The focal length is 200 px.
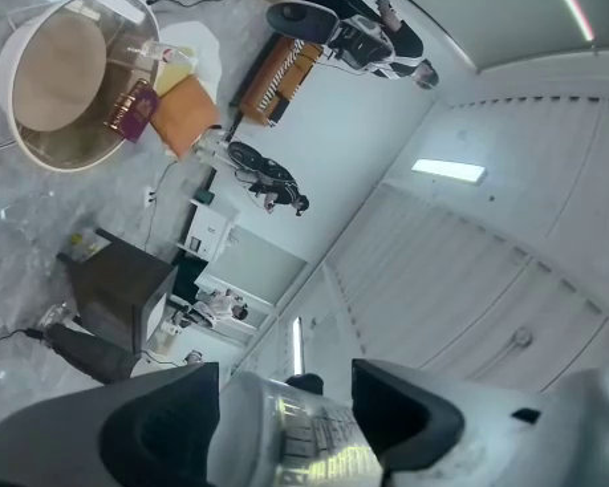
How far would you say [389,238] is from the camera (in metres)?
2.883

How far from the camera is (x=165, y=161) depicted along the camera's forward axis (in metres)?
1.734

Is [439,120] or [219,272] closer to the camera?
[439,120]

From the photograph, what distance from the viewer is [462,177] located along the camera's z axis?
1658 mm

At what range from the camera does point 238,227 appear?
3.802 m

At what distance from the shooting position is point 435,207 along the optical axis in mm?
2333

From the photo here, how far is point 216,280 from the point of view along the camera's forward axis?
13.994 ft

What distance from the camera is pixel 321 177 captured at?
3.555 meters

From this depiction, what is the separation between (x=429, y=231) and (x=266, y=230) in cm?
276.8

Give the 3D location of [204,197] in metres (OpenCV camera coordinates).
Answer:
(-1.676, -0.819, 3.139)

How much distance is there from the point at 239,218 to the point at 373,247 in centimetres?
246.7

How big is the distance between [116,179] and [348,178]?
3389 mm

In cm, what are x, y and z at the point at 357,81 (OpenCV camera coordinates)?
(94.4, -278.2, 293.8)

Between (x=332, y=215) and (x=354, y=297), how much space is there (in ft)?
5.501

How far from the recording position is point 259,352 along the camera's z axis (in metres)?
4.670

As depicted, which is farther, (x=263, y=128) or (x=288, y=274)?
(x=288, y=274)

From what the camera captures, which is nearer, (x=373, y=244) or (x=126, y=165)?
(x=126, y=165)

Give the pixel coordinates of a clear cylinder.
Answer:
(295, 455)
